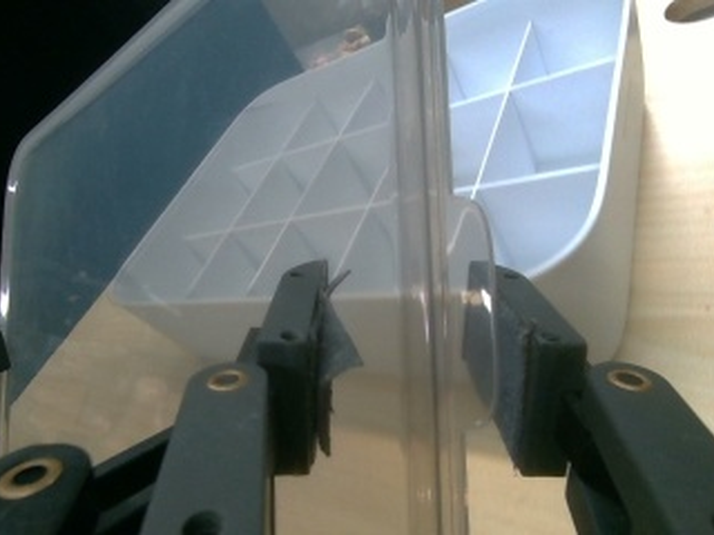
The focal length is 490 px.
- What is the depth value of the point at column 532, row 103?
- approximately 0.27 metres
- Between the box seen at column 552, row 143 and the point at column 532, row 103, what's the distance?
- approximately 0.03 metres
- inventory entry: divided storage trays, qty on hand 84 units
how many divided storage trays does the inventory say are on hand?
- 84 units
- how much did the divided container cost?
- can't tell from the photo
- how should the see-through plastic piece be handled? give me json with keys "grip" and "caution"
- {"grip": "hold it gently by the tab on its edge", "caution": "don't squeeze or bend it hard, since the plastic could crack or get scratched"}
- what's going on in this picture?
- a dark two-fingered gripper is at the edge of a clear plastic lid, with a white compartment tray behind it on a pale wooden surface.
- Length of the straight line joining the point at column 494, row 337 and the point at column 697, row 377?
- approximately 0.14 metres
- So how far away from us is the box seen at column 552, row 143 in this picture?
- approximately 0.28 metres
